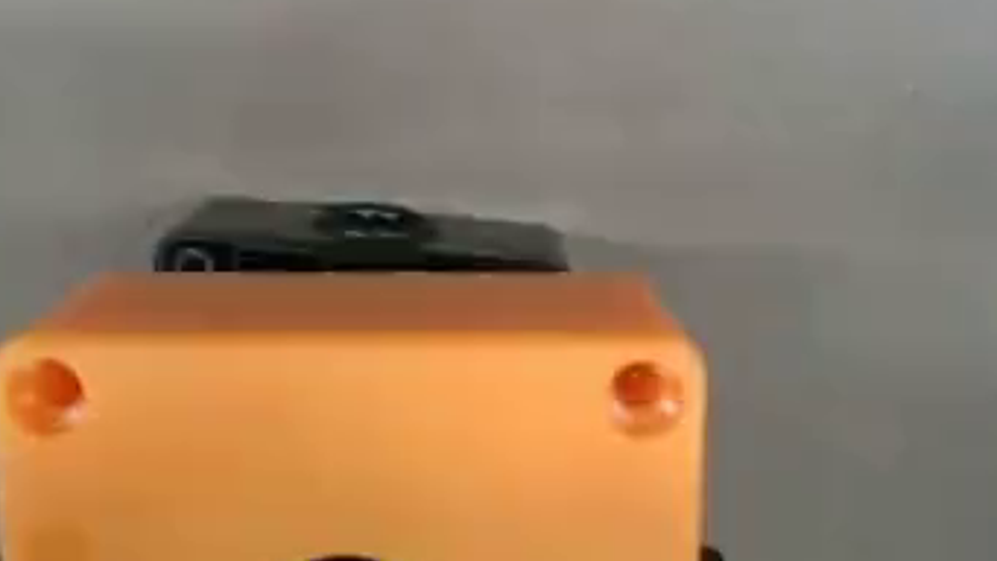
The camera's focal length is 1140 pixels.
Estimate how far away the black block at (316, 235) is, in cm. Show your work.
Actual size: about 7.2 cm
Edges: (165, 235), (559, 235)
Size in pixels = 559 - 165 = 394 px
Distance = focal length * actual size / size in pixels = 1140 * 7.2 / 394 = 20.8 cm
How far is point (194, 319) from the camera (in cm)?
12.8
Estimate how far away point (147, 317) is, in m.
0.130
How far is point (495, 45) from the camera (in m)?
0.210
